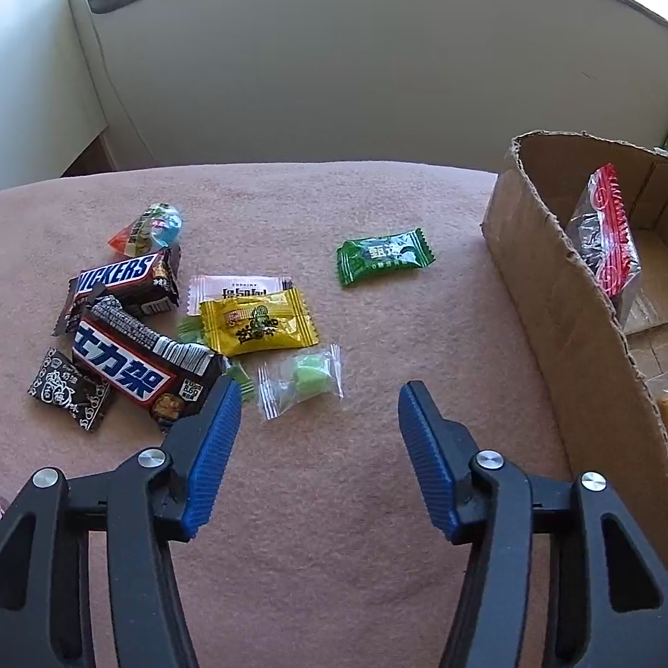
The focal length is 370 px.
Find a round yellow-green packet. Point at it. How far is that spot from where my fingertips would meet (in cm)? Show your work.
Where the fingertips would meet: at (319, 395), depth ≈ 12.9 cm
Round yellow-green packet: at (245, 324), depth ≈ 15.1 cm
Forward = object depth − fingertip depth = 15.1 − 12.9 = 2.2 cm
Right of the fingertips ≈ -3.0 cm
Down from the fingertips ≈ -2.4 cm
Total distance = √(forward² + right² + down²) = √(2.2² + (-3.0)² + (-2.4)²) = 4.4 cm
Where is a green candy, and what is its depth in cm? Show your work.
Position in the image: (372, 256)
Opposite edges: (336, 265), (427, 243)
Span in pixels = √((427 − 336)² + (265 − 243)²) = 94 px
Physical span ≈ 4.7 cm
Distance from the camera = focal length × physical span ÷ span in pixels = 370 × 4.7 ÷ 94 = 18.5 cm
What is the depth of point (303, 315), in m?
0.164
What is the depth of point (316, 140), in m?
0.629
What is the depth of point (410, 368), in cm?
14.6
